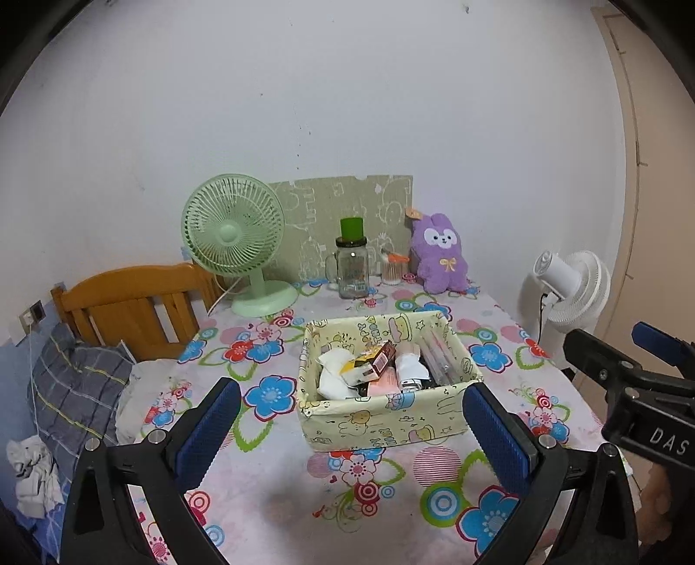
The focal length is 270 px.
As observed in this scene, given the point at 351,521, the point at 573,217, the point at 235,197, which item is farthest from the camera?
the point at 573,217

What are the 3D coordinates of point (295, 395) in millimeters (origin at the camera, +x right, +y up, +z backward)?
(-83, -137, -378)

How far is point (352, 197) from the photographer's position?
67.0cm

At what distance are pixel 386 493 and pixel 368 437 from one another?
7.0 cm

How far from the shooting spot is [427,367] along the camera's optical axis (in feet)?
1.051

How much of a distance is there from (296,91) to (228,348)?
25.26 inches

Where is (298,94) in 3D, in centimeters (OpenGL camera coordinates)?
(-13.4, 53.5, -52.1)

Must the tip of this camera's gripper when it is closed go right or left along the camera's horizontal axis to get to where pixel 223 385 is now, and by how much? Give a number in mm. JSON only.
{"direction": "left", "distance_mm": 52}

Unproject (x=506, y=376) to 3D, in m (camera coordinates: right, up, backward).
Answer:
(0.254, -0.118, -0.371)

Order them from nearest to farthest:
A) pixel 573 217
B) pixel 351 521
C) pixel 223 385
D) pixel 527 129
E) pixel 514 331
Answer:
pixel 223 385
pixel 351 521
pixel 514 331
pixel 527 129
pixel 573 217

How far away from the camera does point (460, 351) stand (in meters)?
0.301

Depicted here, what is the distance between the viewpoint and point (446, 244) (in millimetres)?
634

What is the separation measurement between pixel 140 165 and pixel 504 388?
1.044m

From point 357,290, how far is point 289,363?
0.265 meters

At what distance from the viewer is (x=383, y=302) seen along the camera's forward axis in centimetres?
61.5

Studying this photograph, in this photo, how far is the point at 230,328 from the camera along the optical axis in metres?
0.551

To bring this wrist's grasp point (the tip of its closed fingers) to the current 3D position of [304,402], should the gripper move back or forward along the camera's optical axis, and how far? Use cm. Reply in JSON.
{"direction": "forward", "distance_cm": 11.2}

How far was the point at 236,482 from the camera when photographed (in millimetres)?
245

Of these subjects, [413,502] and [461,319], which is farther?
[461,319]

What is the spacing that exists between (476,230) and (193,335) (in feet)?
3.163

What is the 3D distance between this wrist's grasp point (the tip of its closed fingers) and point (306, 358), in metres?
0.183

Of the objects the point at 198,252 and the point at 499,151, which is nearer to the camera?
the point at 198,252

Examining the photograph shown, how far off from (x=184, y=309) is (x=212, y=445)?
31.92 inches

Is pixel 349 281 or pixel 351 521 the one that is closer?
pixel 351 521

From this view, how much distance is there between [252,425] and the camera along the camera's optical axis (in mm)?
325

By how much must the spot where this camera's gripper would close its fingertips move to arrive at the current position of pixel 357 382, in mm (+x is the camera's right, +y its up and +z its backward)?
(9, -61, -186)

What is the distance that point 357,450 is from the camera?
0.947 ft
